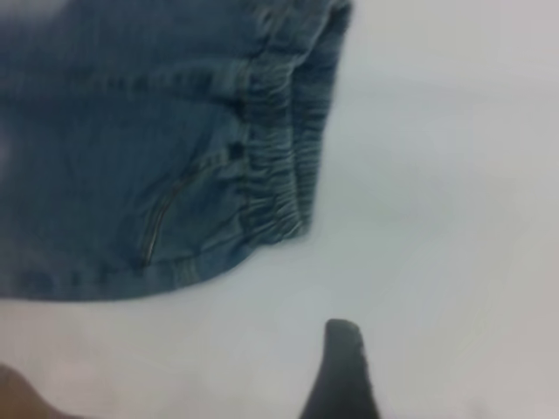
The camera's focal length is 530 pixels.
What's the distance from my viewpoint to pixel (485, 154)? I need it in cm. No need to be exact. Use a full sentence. Seen from the camera, pixel (485, 154) lies at a depth of 41cm.
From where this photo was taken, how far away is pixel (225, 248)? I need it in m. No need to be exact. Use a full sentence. The range from the camera to pixel (225, 248) is 0.39m.
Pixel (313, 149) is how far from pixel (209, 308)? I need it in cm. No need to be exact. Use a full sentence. The real-world distance between pixel (209, 308) and pixel (313, 149) is approximately 15cm.
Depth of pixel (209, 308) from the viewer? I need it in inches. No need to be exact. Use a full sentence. In camera coordinates, pixel (209, 308) has a depth of 15in.
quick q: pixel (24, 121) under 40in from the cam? yep
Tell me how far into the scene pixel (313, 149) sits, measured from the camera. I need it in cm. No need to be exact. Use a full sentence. In camera coordinates, pixel (313, 149) has a depth of 42cm.
